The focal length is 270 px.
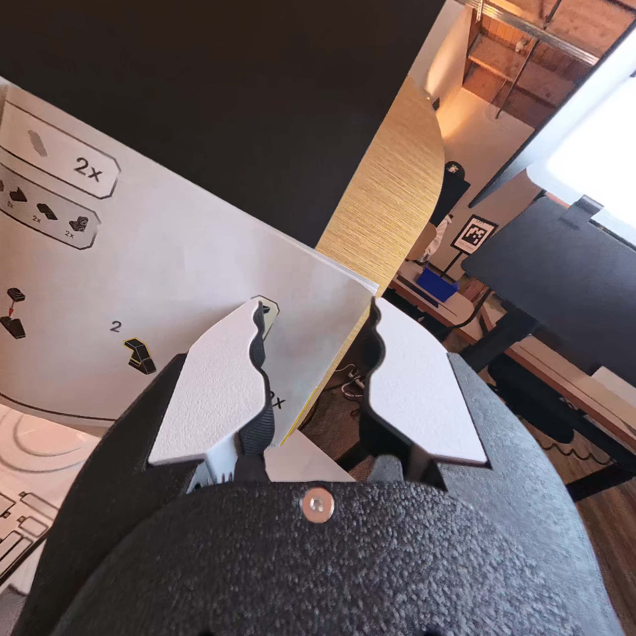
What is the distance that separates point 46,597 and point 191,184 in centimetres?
12.1

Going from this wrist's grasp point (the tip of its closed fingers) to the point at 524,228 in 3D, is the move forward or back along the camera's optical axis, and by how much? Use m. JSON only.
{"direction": "forward", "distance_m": 0.057}

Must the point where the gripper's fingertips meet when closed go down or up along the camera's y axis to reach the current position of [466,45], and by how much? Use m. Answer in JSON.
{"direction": "up", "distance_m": 3.919}

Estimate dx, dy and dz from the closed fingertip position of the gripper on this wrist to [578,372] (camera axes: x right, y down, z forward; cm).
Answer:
(162.2, 34.7, 151.7)

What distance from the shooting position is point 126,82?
0.360 feet

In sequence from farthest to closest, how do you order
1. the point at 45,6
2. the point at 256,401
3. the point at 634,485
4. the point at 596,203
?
1. the point at 634,485
2. the point at 596,203
3. the point at 45,6
4. the point at 256,401

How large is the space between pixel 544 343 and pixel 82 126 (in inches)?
99.60

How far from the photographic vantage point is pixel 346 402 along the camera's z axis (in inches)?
60.67

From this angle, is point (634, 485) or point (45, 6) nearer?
point (45, 6)

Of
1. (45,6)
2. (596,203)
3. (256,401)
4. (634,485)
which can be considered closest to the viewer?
(256,401)

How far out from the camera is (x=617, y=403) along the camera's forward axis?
1.52 metres

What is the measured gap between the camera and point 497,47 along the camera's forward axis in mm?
4169

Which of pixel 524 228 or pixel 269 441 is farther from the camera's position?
pixel 524 228

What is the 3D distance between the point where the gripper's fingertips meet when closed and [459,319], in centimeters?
142.8

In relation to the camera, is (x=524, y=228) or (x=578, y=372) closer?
(x=524, y=228)

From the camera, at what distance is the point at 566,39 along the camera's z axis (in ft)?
9.35

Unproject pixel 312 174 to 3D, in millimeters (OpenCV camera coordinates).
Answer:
(-3, -70, 129)

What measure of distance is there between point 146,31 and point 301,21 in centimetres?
6.3

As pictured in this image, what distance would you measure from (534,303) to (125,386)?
0.28m

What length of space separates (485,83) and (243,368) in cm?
708.0

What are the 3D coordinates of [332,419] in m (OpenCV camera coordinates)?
(0.074, 0.532, 1.395)

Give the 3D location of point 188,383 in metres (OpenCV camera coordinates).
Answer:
(-0.039, 0.020, 0.080)

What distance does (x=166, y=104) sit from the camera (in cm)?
11.4

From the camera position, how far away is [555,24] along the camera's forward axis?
283.8cm

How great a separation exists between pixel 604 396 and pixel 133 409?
7.161ft

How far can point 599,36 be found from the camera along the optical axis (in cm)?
271.5

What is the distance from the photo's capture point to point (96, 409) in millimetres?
130
